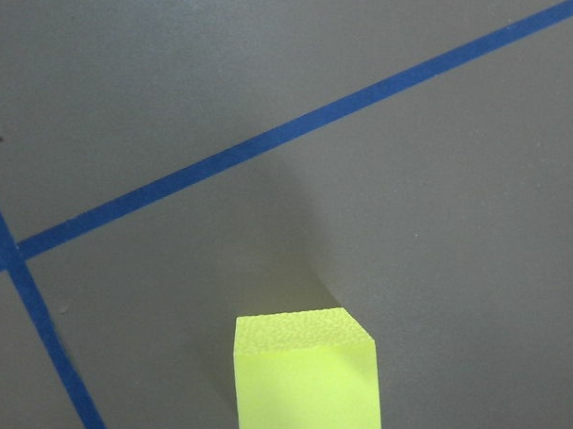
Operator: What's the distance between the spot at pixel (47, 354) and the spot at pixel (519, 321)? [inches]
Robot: 10.6 in
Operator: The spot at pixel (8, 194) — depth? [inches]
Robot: 9.1 in
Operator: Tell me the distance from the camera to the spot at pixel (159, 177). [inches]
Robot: 9.4 in
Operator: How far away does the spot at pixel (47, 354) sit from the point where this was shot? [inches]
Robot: 9.2 in
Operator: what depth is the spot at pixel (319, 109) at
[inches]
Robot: 9.7 in
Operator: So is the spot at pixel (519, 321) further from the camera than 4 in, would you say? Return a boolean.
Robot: true
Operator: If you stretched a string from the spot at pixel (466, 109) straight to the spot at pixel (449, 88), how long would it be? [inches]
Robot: 0.6 in
